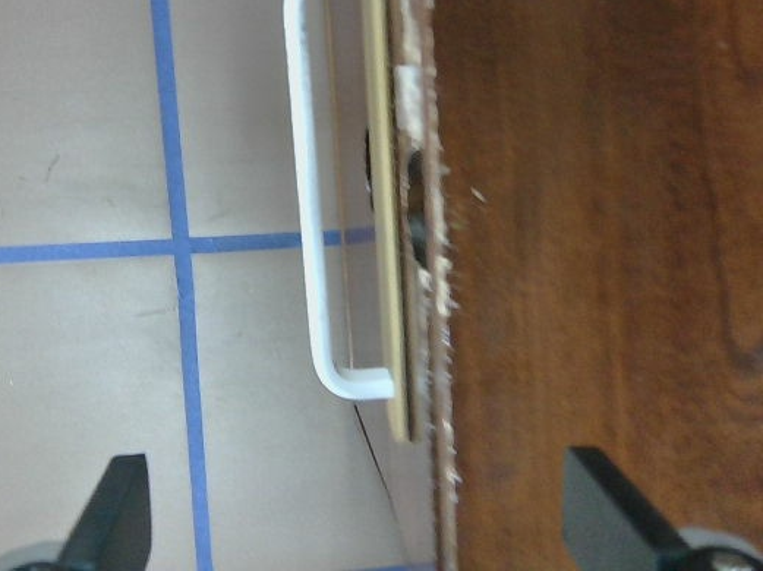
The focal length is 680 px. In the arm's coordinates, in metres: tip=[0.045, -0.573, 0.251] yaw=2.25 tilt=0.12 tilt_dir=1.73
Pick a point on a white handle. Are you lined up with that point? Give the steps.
White handle: at (355, 384)
Where the gripper would land: (305, 327)
Gap right in the image ≈ 0.018 m
Gap up in the image ≈ -0.022 m
Image right, in the arm's axes = (cos(yaw), sin(yaw)) = (cos(2.25), sin(2.25)) = (-0.628, 0.778)
Image up, in the arm's axes = (-sin(yaw), cos(yaw)) = (-0.778, -0.628)
Move = gap right × image right + gap up × image up = 0.018 × (-0.628, 0.778) + (-0.022) × (-0.778, -0.628) = (0.006, 0.028) m
Goal = tip + move = (0.045, -0.573) + (0.006, 0.028) = (0.051, -0.545) m
Length of the move = √(0.006² + 0.028²) = 0.029 m
Lined up (within 0.02 m)? 0.029 ≥ 0.02, so no
